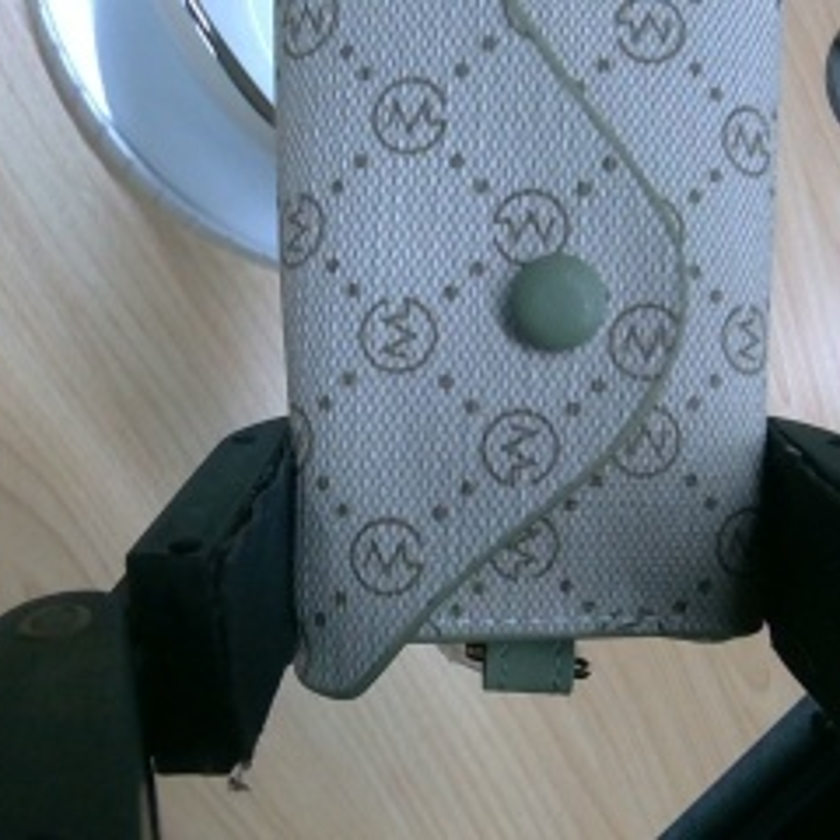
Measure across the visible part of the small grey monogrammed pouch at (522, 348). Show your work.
Physical span ~ 5.2 cm
Opposite edges: (288, 348), (764, 348)
Apparent span = 764 - 288 = 476 px
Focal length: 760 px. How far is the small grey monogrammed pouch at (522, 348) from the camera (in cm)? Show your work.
Depth = focal length * physical span / apparent span = 760 * 5.2 / 476 = 8.3 cm
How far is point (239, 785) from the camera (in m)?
0.230
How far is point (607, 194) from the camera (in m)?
0.079
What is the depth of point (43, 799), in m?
0.047
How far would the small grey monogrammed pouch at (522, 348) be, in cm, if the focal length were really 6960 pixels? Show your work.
Depth = focal length * physical span / apparent span = 6960 * 5.2 / 476 = 76.0 cm
